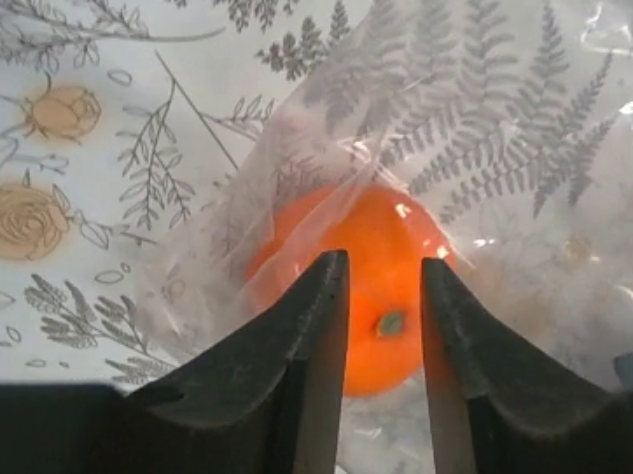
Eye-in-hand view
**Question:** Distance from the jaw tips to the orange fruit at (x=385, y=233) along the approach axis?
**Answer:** 48 mm.

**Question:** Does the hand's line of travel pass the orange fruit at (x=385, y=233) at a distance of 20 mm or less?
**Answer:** No.

